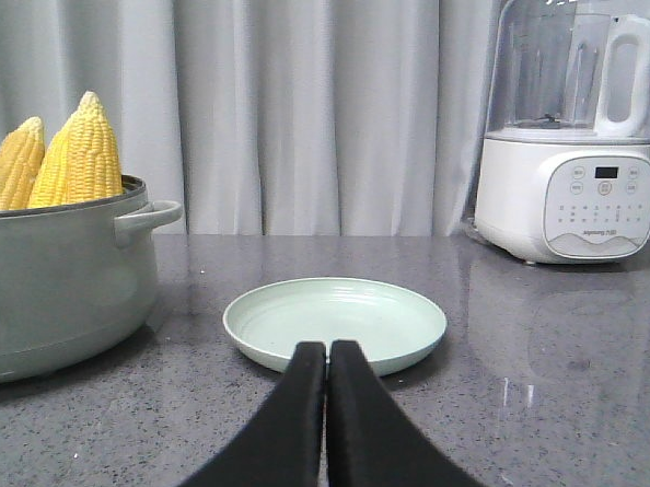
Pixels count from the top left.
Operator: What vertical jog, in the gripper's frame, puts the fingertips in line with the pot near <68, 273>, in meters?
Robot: The up/down offset of the pot near <68, 273> from the tool axis, in the gripper frame, is 0.088 m down.
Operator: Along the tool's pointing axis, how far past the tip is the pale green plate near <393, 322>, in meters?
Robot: 0.349 m more.
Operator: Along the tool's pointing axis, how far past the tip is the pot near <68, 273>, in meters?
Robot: 0.259 m more.
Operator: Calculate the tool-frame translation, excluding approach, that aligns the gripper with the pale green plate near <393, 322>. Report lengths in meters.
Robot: Shift 0.065 m to the right and 0.180 m down.
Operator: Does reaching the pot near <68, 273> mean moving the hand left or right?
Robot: I'm going with left.
